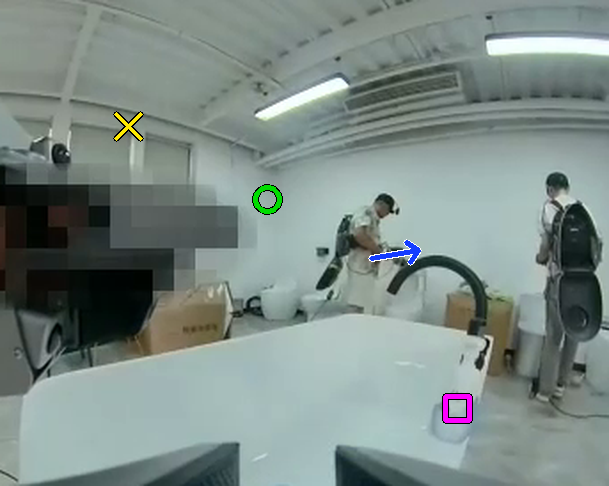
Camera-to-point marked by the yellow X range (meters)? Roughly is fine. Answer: 2.9
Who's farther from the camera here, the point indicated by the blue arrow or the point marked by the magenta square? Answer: point indicated by the blue arrow
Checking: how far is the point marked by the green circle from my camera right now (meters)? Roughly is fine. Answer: 4.5
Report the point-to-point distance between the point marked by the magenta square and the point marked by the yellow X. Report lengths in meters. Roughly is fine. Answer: 3.9
